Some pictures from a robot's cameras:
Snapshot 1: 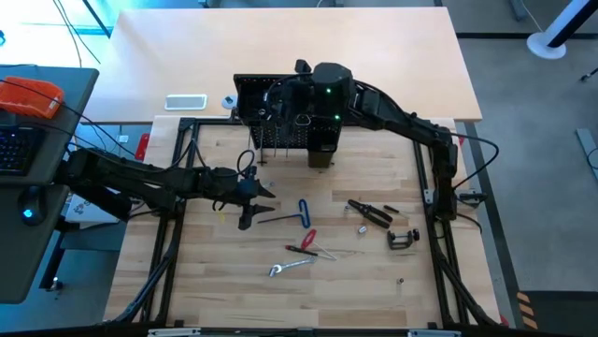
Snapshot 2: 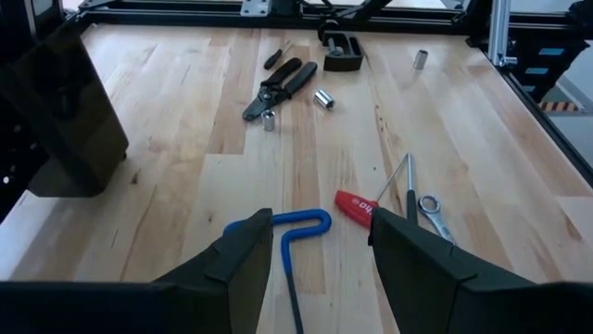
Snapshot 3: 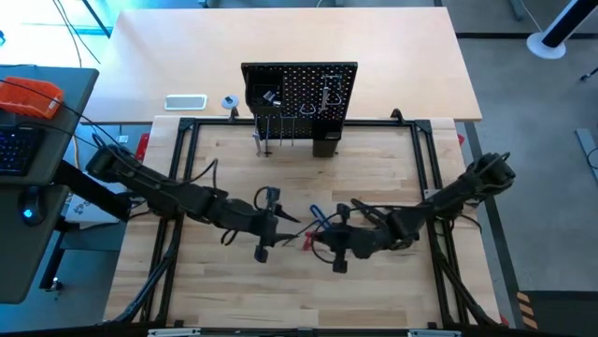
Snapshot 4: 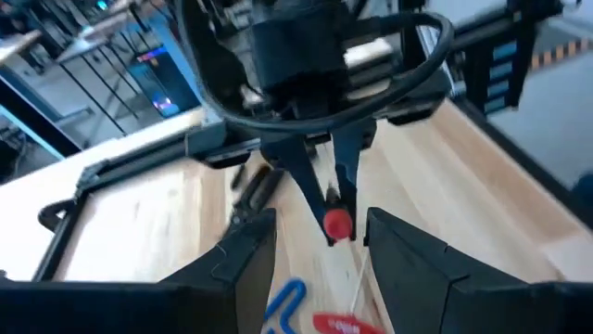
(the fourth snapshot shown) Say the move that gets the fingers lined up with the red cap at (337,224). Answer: 0.009 m to the right and 0.019 m down, roughly.
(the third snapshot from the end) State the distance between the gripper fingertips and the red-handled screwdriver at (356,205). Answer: It measures 0.194 m.
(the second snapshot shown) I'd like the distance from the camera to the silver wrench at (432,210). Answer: Approximately 0.312 m.
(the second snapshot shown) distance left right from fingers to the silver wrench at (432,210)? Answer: Around 0.129 m to the right.
